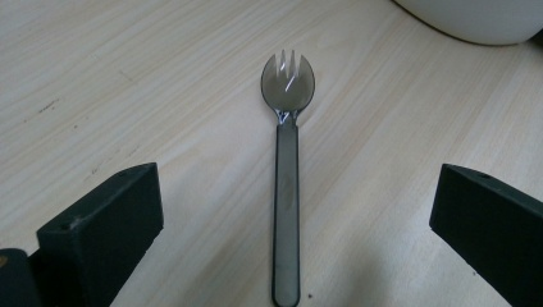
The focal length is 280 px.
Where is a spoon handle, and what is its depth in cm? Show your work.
Location: (286, 280)
Opposite edges: (274, 212), (297, 212)
Apparent size = 297 - 274 = 23 px
Physical size ≈ 1.0 cm
Distance from the camera = focal length · physical size / apparent size = 280 · 1.0 / 23 = 12.2 cm
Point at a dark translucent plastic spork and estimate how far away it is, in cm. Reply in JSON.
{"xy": [287, 82], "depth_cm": 15.5}
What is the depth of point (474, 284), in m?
0.115
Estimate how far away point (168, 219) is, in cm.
12.8
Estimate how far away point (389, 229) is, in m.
0.125
